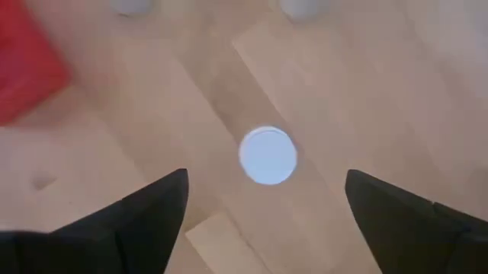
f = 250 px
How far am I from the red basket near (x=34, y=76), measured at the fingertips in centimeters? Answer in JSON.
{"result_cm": 20.4}
